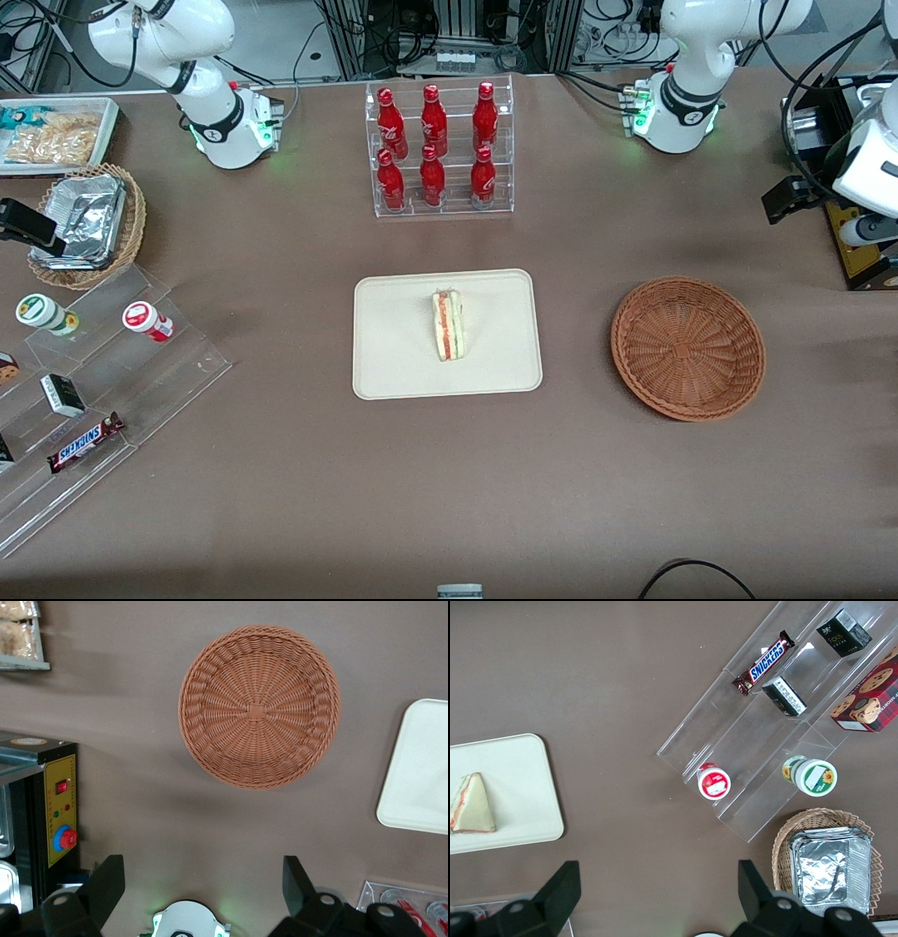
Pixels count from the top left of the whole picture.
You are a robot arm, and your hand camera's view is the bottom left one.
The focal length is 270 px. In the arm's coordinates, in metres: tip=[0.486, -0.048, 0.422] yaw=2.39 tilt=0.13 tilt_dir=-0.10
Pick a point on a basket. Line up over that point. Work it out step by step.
Basket: pixel (258, 706)
Spot straight below the gripper: (239, 749)
Offset right in the picture ~ 0.038 m
Offset up in the picture ~ 0.086 m
Picture right, in the arm's axes = (cos(yaw), sin(yaw)) = (cos(2.39), sin(2.39)) = (-0.731, 0.683)
Picture up, in the arm's axes = (-sin(yaw), cos(yaw)) = (-0.683, -0.731)
Move = offset right * picture right + offset up * picture up = 0.038 * (-0.731, 0.683) + 0.086 * (-0.683, -0.731) = (-0.087, -0.037) m
Target = tip + move = (0.486, -0.048) + (-0.087, -0.037) = (0.399, -0.085) m
Distance to move = sqrt((-0.087)**2 + (-0.037)**2) = 0.095 m
Already lined up (within 0.02 m)? 0.095 >= 0.02, so no
